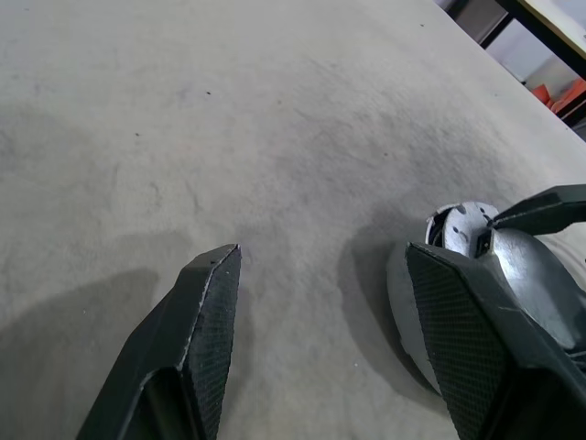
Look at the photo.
Query: The surface at <181, 140> and the surface at <455, 123>: distance? Give it in inches. Tell me briefly.
Result: Approximately 9.9 inches.
Query: The surface at <200, 321> and the surface at <348, 205>: distance? Give it in inches. Tell me briefly.
Result: Approximately 4.7 inches.
Query: The surface at <342, 268> and the surface at <351, 192>: distance? Give it in inches. Tell me briefly.
Result: Approximately 1.9 inches.
Query: Estimate the distance from the camera to the surface at <181, 140>. Give it in inches. Tell me briefly.
Result: Approximately 6.0 inches.
Query: Estimate depth: the surface at <342, 268>. Give it in inches. Tell me briefly.
Result: Approximately 6.0 inches.
